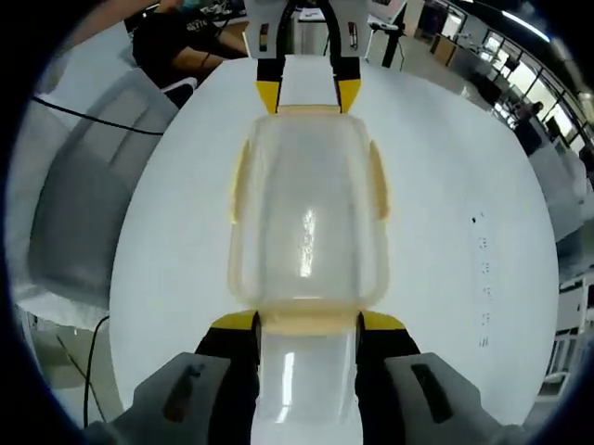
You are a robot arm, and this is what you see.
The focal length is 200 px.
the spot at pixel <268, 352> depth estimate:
0.18 m
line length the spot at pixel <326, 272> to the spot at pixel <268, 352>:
0.11 m
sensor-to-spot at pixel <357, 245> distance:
0.18 m
